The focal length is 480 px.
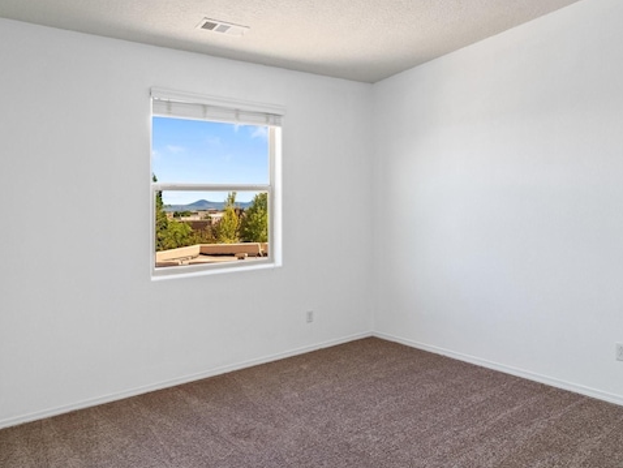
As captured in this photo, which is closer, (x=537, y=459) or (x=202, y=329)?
(x=537, y=459)

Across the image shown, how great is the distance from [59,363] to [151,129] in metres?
1.80

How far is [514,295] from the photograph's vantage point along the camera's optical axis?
147 inches

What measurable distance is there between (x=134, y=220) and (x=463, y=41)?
295 cm

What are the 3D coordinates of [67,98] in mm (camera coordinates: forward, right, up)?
(3317, -1687, 939)

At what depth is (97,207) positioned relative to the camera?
3.47 meters

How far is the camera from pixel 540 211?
3537 mm

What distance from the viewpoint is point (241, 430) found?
296cm

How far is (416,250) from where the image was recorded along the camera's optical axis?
457cm

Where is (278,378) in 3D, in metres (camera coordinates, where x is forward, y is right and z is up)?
(3.86, -0.26, -1.14)

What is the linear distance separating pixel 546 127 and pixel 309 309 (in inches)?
101

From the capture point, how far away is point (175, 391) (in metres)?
3.65

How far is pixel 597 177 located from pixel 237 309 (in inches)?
115

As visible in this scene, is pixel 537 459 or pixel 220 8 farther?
pixel 220 8

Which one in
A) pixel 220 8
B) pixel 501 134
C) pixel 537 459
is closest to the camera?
pixel 537 459

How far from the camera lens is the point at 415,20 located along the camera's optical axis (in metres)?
3.34

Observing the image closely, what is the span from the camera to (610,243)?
10.3 feet

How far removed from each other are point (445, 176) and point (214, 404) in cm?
266

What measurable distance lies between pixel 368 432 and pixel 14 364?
2298mm

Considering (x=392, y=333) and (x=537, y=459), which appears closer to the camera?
(x=537, y=459)

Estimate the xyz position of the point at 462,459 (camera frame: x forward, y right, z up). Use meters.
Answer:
(2.54, 0.79, -1.17)

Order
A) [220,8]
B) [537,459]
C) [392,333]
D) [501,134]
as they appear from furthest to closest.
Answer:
[392,333] → [501,134] → [220,8] → [537,459]

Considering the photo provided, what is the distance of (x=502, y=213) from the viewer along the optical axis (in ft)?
12.5
